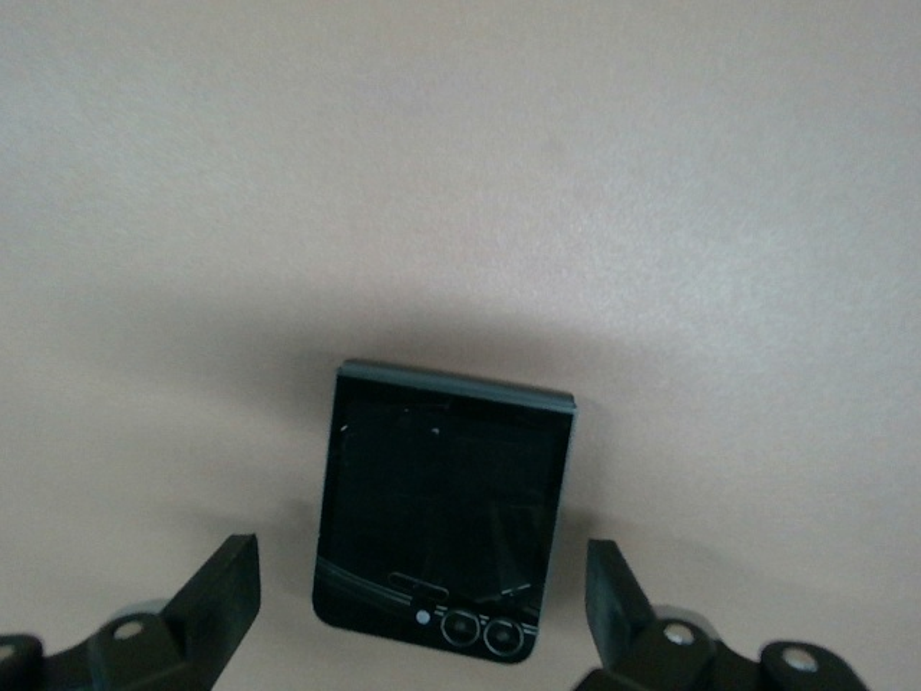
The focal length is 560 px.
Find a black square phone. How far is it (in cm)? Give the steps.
Pixel: (446, 464)
Endpoints: (415, 642), (459, 377)
Apparent span = √((459 - 415)² + (642 - 377)²) = 269 px
Real span ≈ 8.4 cm
Distance from the camera = focal length · real span / apparent span = 560 · 8.4 / 269 = 17.5 cm
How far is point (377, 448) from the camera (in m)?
0.167
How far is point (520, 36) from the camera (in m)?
0.168
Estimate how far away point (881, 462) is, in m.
0.163
